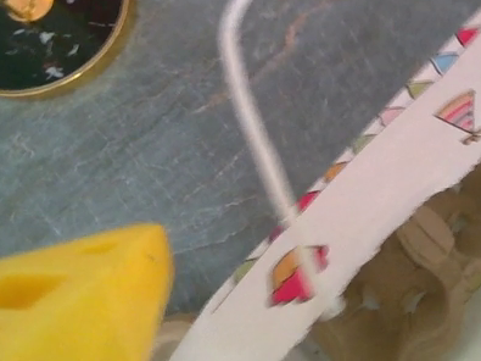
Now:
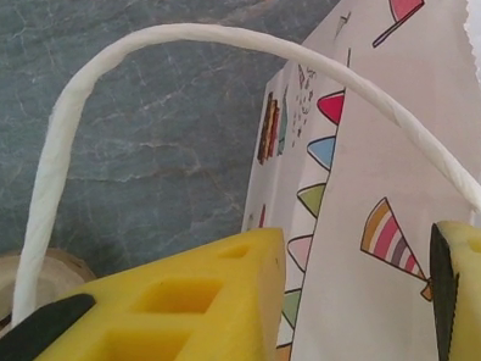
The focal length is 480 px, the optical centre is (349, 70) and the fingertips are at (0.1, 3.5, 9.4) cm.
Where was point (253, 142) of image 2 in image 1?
[319, 171]
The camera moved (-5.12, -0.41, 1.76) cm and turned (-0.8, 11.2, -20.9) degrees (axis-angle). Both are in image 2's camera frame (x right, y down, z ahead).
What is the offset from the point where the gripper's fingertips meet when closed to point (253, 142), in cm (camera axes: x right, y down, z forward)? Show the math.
Match in image 1: (319, 171)
Lens distortion: small
With the camera's turn undone = (319, 171) rotated by (0.8, -11.2, 20.9) degrees = (190, 133)
Parallax in x = 190 - 253 = -63 px
Pixels from centre = 190 - 349 = -159 px
Depth = (focal length × move right - pixels from centre × move ahead) / parallax = (480 × (-5.12) - (-159) × 1.76) / (-63) = (-2457.6 - (-279.84)) / (-63) = -2177.76 / (-63) = 34.6 cm
Right of the camera = (x - centre x) × depth / focal length = (253 - 349) × 34.6 / 480 = -6.9 cm
Down from the camera = (y - centre y) × depth / focal length = (142 - 70) × 34.6 / 480 = 5.2 cm
Offset = (right, down, depth) - fingertips = (-6.9, 5.2, 34.6) - (0.1, 3.5, 9.4) = (-7.0, 1.7, 25.2) cm
Is that point where the fingertips would close? no
